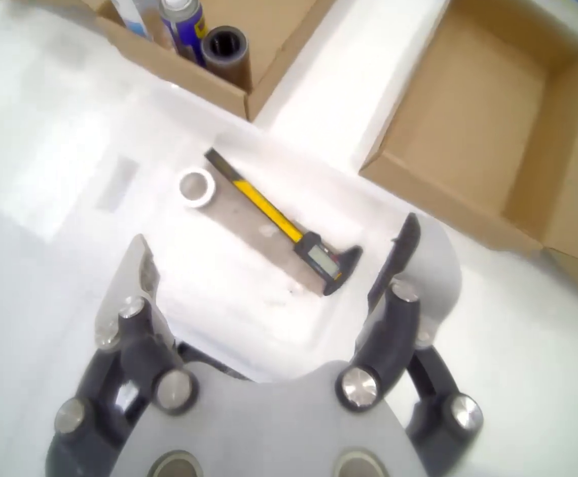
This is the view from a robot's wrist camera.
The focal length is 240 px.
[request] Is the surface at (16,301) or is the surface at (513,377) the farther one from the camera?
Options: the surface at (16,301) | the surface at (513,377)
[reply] the surface at (513,377)
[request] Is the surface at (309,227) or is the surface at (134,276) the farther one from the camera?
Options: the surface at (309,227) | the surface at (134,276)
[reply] the surface at (309,227)
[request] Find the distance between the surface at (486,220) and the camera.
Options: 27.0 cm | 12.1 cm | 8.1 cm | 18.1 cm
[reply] 27.0 cm
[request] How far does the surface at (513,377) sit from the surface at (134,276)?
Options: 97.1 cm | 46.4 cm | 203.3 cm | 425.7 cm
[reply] 46.4 cm
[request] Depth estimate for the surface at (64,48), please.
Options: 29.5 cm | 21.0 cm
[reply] 29.5 cm
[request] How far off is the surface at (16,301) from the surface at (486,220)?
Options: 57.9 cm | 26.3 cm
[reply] 57.9 cm
